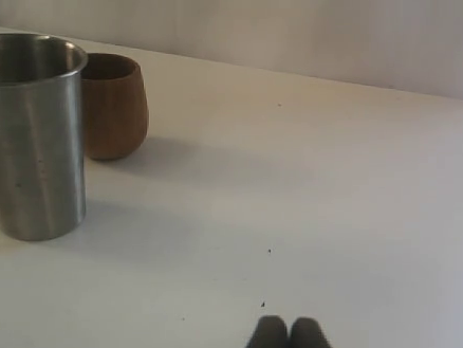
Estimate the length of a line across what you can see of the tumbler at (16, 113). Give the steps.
Real size ≈ 13.4 cm
Edge pixels: (16, 34), (16, 238)
Apparent size = 238 − 34 = 204 px
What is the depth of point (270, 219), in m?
0.41
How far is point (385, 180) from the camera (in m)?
0.49
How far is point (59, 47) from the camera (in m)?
0.35
